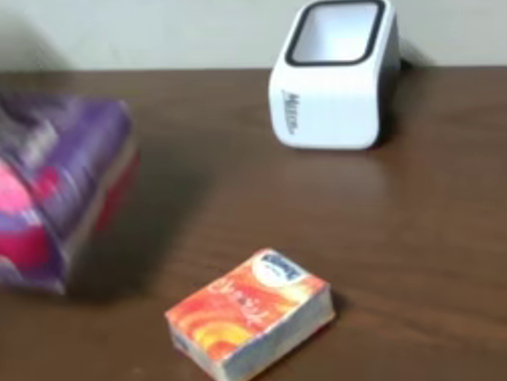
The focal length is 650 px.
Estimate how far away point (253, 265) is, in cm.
35.6
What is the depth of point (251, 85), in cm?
66.4
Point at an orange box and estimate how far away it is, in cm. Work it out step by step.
Location: (241, 323)
Edges: (191, 357), (308, 273)
Apparent size = √((308 − 191)² + (357 − 273)²) = 144 px
Real size ≈ 7.3 cm
Depth = focal length × real size ÷ apparent size = 650 × 7.3 ÷ 144 = 33.0 cm
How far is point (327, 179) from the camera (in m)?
0.48
